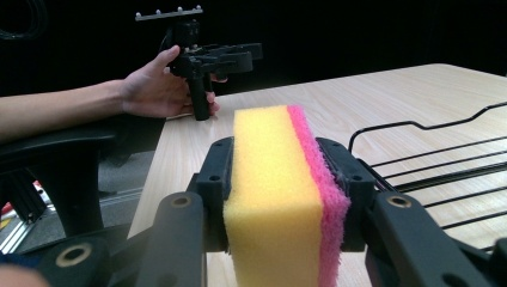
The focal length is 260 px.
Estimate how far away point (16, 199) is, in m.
1.13
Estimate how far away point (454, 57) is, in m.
1.14
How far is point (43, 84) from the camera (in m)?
1.08
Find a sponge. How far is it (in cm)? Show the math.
Pixel: (286, 206)
Edges: (230, 196), (344, 196)
Size in pixels = 344 − 230 = 114 px
Physical size ≈ 3.3 cm
Depth = focal length × physical size / size in pixels = 260 × 3.3 / 114 = 7.5 cm
